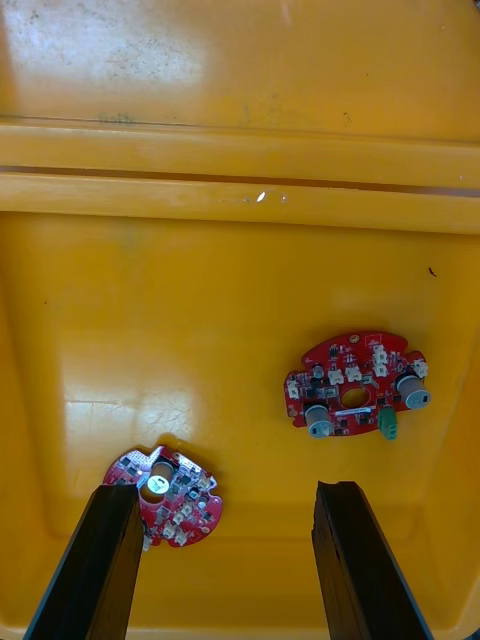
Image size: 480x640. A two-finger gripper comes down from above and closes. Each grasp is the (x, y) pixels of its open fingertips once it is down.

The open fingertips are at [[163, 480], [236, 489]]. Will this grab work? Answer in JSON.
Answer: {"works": false, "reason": "finger_hits_object"}

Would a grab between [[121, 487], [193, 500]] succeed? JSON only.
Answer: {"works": false, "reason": "misses"}

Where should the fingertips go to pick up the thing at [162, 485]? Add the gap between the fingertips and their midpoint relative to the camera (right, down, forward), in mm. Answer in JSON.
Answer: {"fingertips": [[133, 472], [187, 479]], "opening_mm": 38, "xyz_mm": [-49, 117, 277]}

